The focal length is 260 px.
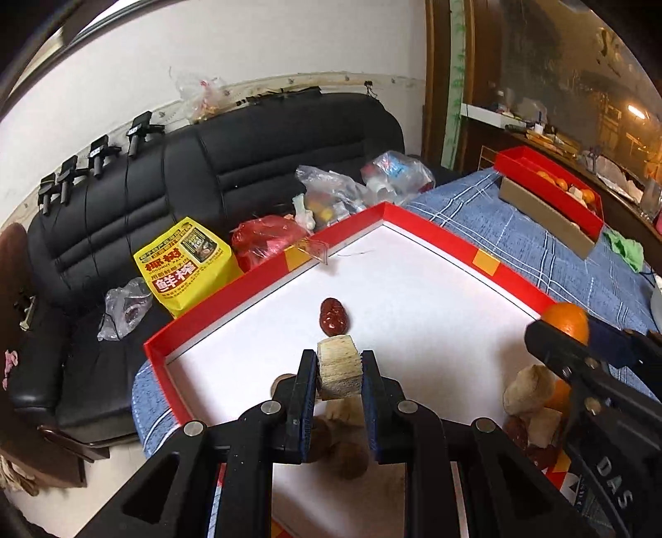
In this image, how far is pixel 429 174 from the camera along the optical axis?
2.709 ft

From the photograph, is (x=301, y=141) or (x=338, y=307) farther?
(x=301, y=141)

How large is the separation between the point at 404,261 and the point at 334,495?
0.654ft

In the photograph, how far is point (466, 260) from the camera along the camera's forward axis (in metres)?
0.225

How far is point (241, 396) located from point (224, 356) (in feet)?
0.108

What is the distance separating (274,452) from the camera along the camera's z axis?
0.064 meters

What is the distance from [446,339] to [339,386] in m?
0.111

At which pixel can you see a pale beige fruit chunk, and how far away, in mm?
[337, 364], 102 mm

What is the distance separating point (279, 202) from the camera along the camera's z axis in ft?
2.863

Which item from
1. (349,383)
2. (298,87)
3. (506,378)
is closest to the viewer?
(349,383)

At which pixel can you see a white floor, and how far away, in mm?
(414, 290), 209 mm

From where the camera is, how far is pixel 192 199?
76.9 centimetres

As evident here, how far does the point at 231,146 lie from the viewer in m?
0.765

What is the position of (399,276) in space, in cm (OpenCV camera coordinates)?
(5.9, -1.6, 21.9)

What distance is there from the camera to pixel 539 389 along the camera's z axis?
104mm

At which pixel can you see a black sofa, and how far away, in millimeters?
(248,166), 824 millimeters

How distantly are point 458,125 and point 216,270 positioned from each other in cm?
120.4

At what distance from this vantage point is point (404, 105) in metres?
1.139

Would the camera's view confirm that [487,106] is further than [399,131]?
No

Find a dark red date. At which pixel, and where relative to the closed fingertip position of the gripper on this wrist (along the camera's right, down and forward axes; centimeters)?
(333, 317), offset (0.1, -1.9, 3.9)

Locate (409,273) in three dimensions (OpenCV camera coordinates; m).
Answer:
(0.069, -0.018, 0.222)
